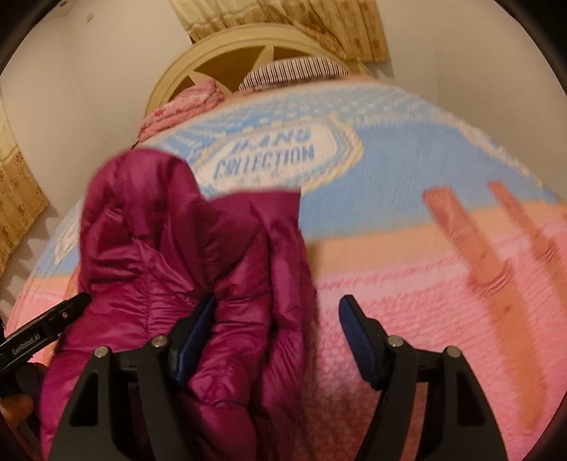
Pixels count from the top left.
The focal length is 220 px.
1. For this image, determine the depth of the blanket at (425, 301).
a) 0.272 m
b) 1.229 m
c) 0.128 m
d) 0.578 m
c)
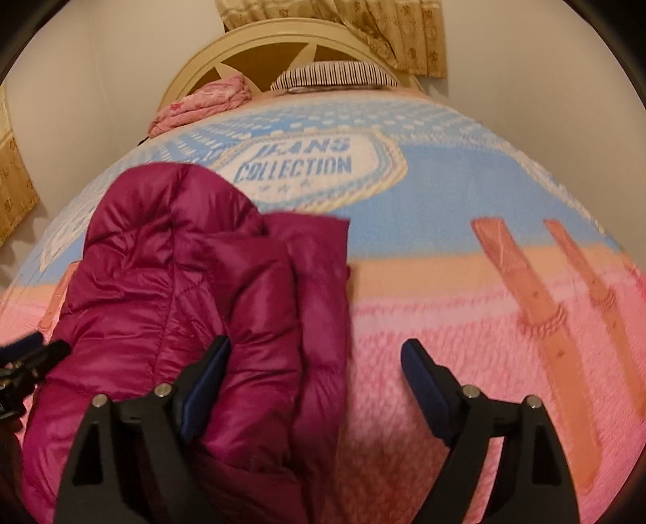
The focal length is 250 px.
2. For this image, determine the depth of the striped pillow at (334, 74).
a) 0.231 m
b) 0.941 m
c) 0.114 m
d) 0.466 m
b)
